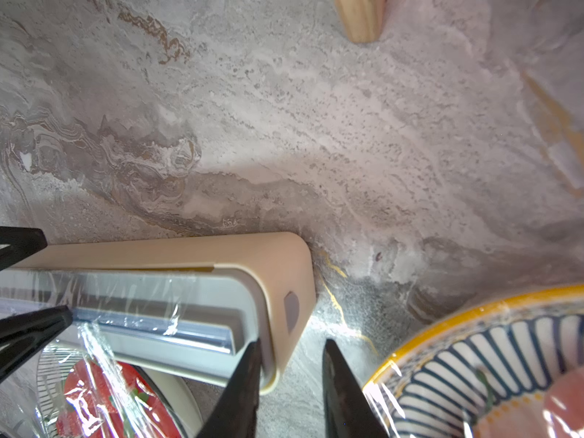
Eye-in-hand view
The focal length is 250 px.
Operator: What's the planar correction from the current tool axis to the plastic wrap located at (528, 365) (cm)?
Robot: right by 10.3cm / down by 1.5cm
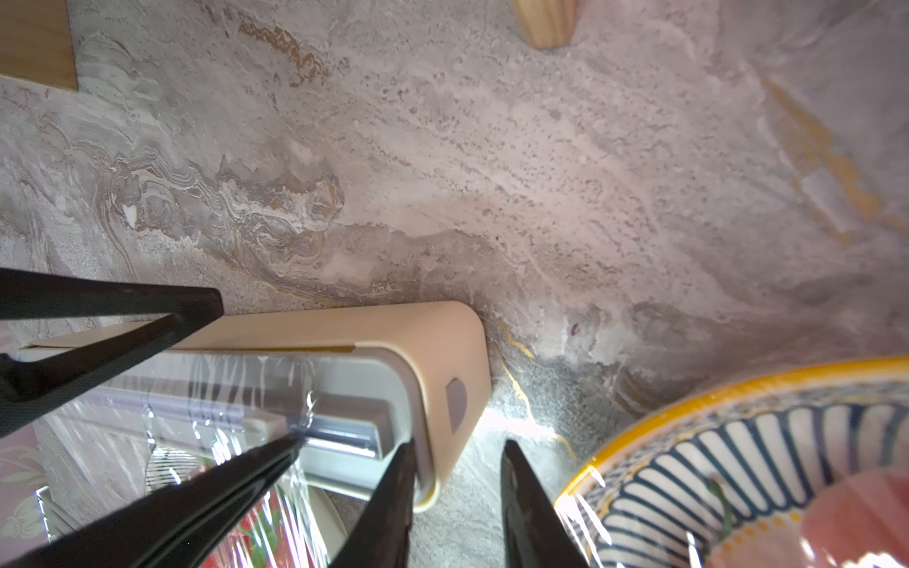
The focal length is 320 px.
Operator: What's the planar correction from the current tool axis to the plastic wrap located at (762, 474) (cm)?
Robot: right by 10.0cm / down by 1.2cm
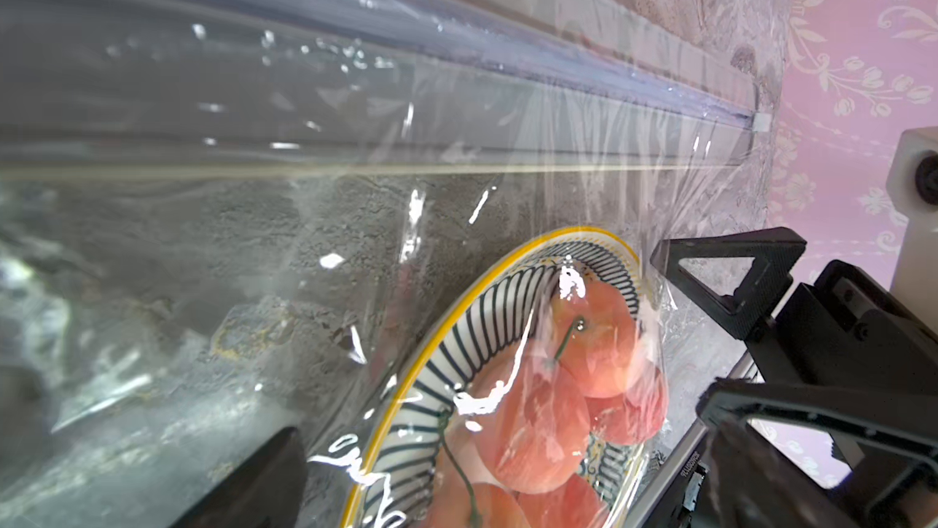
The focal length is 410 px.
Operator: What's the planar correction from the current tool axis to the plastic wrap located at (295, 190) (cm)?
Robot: left by 6.5cm / up by 3.6cm
